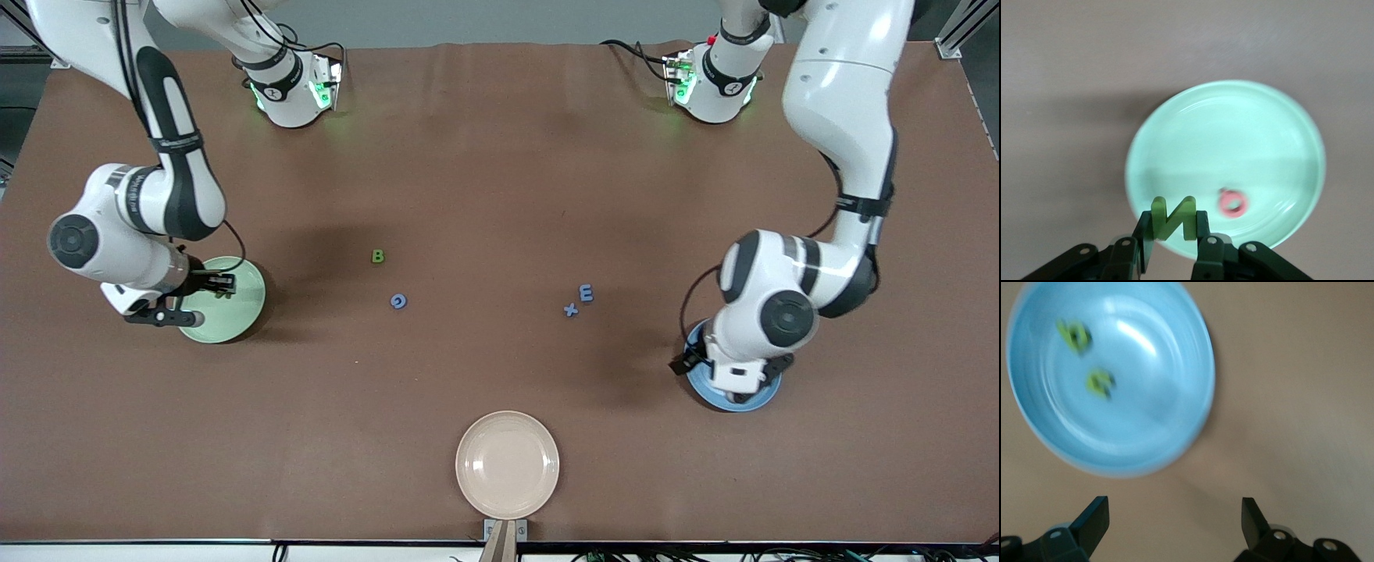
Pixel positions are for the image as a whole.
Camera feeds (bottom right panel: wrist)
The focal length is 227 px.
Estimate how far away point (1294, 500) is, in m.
0.239
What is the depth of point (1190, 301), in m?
0.179
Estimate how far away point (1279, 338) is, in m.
0.205
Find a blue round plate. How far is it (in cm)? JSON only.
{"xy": [1193, 358], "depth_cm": 20.4}
